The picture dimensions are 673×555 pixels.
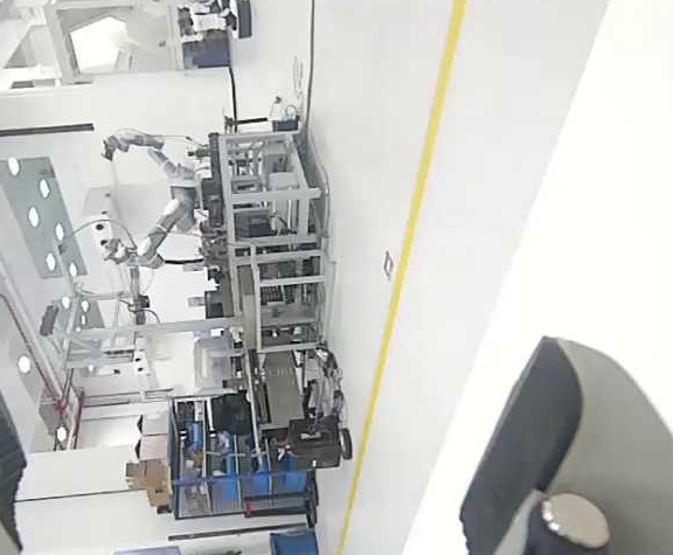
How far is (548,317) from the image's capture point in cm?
39.6

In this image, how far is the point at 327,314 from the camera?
459.9 cm

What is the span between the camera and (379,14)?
112.22 inches

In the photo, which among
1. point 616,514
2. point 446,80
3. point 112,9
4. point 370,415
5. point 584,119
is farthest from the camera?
point 112,9

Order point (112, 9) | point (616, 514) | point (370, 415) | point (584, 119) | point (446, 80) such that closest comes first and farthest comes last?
point (616, 514) < point (584, 119) < point (446, 80) < point (370, 415) < point (112, 9)

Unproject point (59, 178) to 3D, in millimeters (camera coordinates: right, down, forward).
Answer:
(-3075, -1076, 5430)

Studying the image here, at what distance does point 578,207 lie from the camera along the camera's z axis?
14.20 inches

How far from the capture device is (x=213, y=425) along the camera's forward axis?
5.178m

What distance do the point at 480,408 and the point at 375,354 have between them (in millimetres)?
2808

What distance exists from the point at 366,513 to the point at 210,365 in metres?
1.979

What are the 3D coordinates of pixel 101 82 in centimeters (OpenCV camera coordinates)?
(-241.5, -194.6, 517.3)

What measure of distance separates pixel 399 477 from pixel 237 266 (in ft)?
6.648

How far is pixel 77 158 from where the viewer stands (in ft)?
17.668

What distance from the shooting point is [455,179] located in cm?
219.4

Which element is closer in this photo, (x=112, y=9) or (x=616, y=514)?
(x=616, y=514)

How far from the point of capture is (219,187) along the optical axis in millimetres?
4106

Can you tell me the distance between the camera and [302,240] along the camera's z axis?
433.6 centimetres

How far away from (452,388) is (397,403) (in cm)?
74.0

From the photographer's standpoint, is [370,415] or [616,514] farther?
[370,415]

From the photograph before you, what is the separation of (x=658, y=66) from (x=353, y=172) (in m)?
3.257

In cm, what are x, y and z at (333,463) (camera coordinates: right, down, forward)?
(-5.3, 155.6, 420.6)

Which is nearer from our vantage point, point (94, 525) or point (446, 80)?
point (446, 80)

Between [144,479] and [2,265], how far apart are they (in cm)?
291.1
